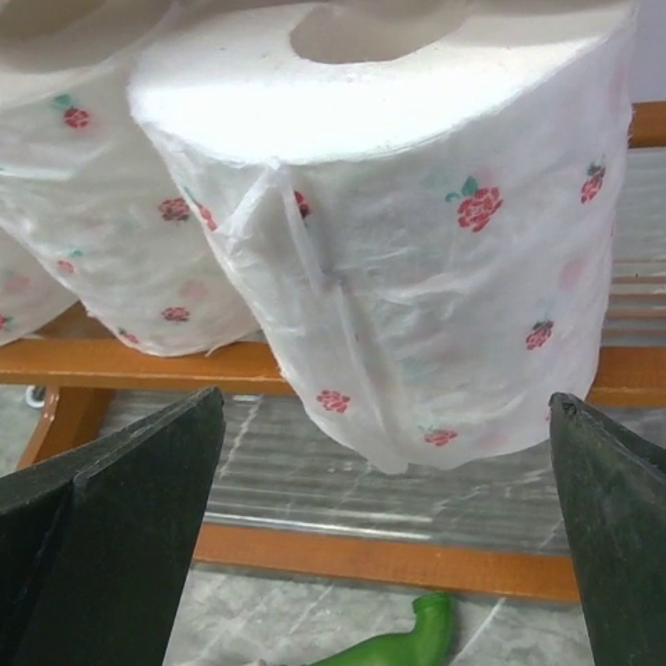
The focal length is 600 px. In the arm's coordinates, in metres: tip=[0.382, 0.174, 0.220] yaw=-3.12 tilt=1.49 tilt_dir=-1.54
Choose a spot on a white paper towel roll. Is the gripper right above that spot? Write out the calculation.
White paper towel roll: pixel (391, 146)
Where the gripper would land: (393, 428)
Error right in the picture ≈ 0.018 m
Error up in the picture ≈ 0.012 m
Picture right, in the arm's axes = (cos(yaw), sin(yaw)) = (cos(-3.12), sin(-3.12)) = (-1.000, -0.022)
Picture up, in the arm's axes = (-sin(yaw), cos(yaw)) = (0.022, -1.000)
Move = error right · picture right + error up · picture up = 0.018 · (-1.000, -0.022) + 0.012 · (0.022, -1.000) = (-0.018, -0.012) m
New position = tip + move = (0.382, 0.174) + (-0.018, -0.012) = (0.364, 0.162) m
Distance to move = √((-0.018)² + (-0.012)²) = 0.022 m
Lined up (within 0.02 m)? 0.022 ≥ 0.02, so no
